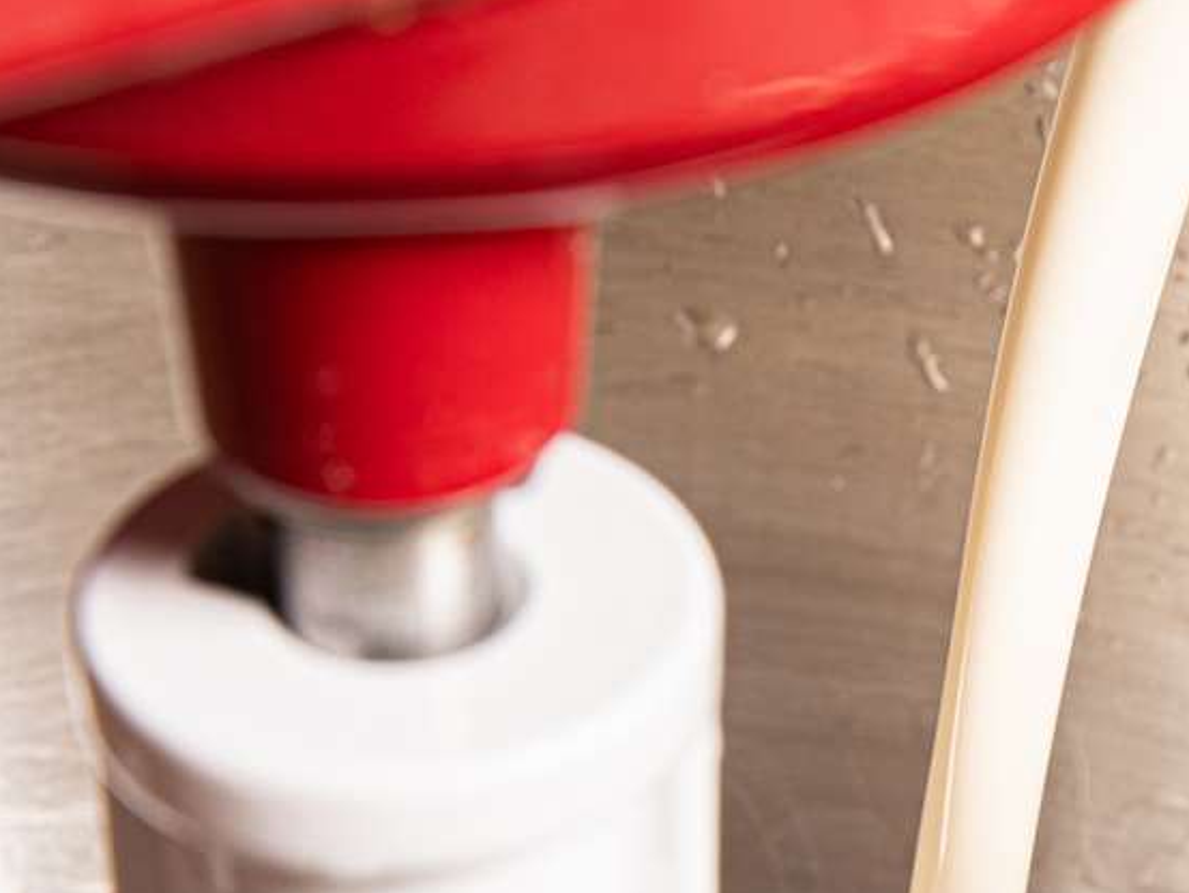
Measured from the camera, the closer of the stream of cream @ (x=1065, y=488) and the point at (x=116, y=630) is the point at (x=116, y=630).
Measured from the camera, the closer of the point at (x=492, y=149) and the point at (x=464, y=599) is the point at (x=492, y=149).
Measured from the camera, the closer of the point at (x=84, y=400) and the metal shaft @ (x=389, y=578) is the metal shaft @ (x=389, y=578).
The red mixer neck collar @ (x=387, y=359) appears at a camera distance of 298 mm.
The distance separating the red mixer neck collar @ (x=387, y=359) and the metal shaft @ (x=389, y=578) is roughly 22 mm.
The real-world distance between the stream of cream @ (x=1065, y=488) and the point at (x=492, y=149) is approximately 153 mm.
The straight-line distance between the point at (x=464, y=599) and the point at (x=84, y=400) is 190 mm.
